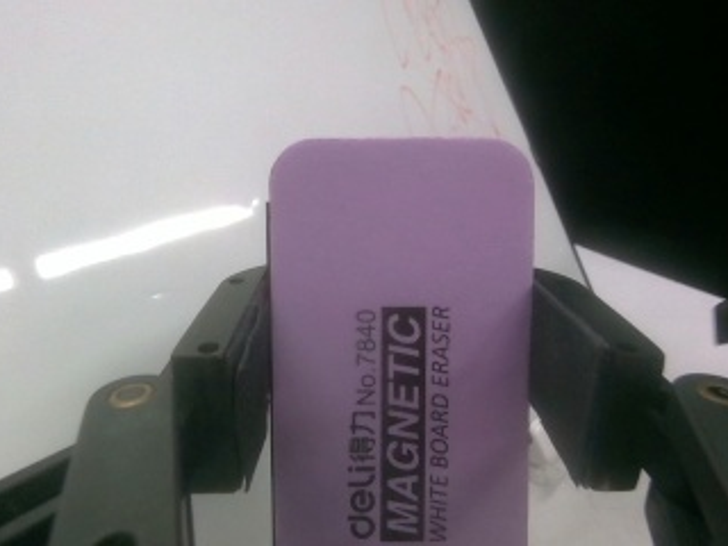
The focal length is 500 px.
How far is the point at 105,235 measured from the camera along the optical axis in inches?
6.38

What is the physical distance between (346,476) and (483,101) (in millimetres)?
279

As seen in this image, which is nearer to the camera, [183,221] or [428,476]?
[428,476]

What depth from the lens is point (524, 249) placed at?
0.09 m

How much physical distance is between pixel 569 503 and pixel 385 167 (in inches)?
9.32

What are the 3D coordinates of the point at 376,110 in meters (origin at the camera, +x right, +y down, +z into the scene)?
(0.006, -0.083, 0.253)

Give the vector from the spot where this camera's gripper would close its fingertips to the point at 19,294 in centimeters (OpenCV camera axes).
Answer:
(-10.9, -0.1, 3.0)

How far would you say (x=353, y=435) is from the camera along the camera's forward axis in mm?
85

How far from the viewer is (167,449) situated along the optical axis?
0.191ft

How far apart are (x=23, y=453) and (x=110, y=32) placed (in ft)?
0.49

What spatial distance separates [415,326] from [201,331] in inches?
1.40

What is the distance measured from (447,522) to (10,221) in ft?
0.49

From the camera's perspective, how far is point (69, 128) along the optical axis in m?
0.17

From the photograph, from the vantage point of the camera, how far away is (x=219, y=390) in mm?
68

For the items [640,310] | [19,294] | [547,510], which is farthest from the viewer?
[640,310]

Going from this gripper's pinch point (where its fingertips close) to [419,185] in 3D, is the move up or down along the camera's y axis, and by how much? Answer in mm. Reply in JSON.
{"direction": "up", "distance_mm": 23}

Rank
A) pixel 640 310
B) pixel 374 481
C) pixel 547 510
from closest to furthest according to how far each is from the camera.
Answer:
1. pixel 374 481
2. pixel 547 510
3. pixel 640 310

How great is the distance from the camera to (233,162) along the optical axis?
0.648 feet

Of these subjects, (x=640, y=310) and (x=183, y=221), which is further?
(x=640, y=310)

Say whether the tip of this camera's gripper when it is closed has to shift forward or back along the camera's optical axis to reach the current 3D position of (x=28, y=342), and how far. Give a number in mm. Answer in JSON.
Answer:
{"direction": "forward", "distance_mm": 28}

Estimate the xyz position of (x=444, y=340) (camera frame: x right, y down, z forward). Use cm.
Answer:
(1.4, 1.2, 8.6)

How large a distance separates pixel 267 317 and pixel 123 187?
0.11 m

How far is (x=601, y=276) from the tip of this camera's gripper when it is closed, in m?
0.44

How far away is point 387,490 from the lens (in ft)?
0.28

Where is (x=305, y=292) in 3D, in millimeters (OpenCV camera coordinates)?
(-10, 3, 87)

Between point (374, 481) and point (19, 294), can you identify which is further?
point (19, 294)

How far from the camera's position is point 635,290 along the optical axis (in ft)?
1.54
